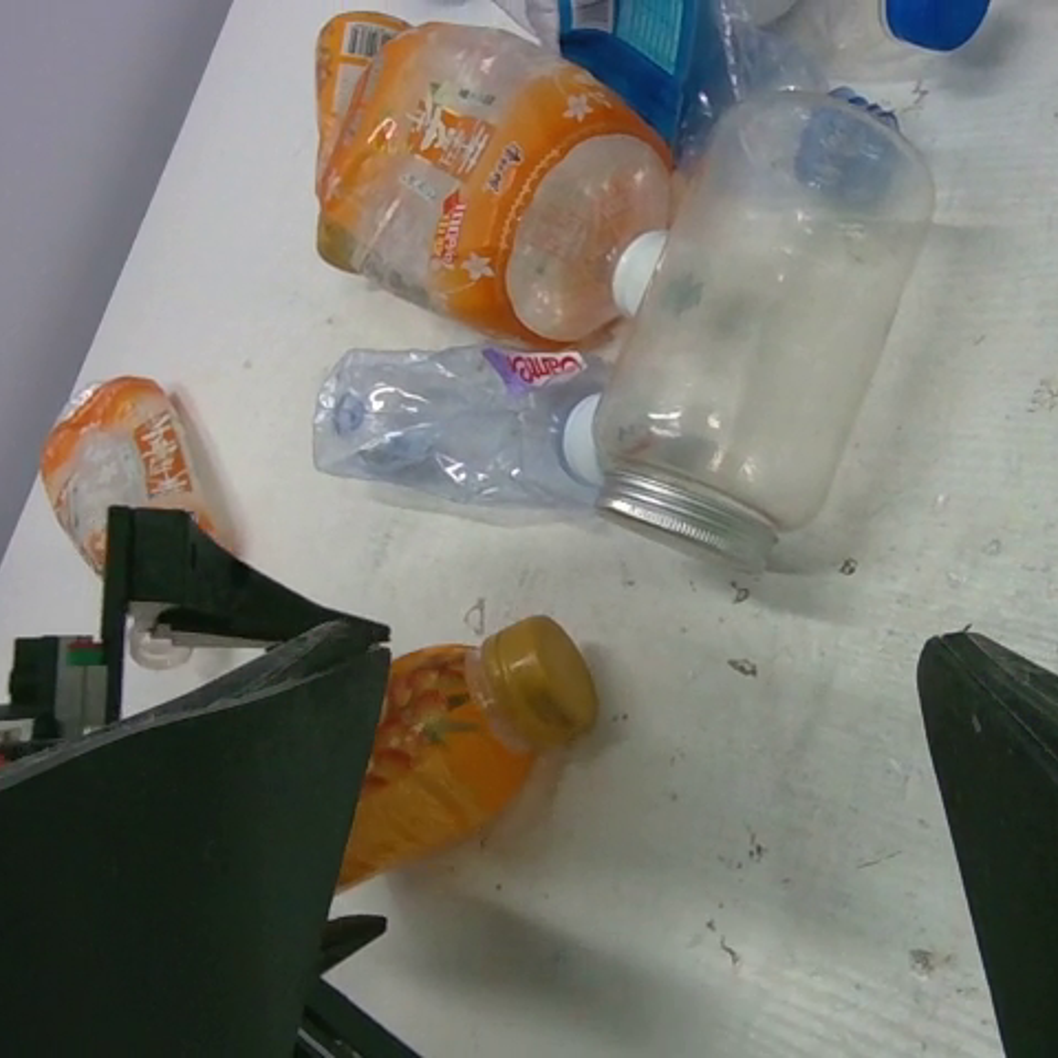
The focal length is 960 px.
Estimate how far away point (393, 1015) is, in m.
0.334
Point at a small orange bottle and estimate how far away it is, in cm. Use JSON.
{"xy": [497, 704], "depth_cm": 29.8}
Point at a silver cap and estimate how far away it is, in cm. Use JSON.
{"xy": [684, 519], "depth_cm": 25.9}
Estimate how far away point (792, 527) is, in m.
0.274
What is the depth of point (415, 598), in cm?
39.4
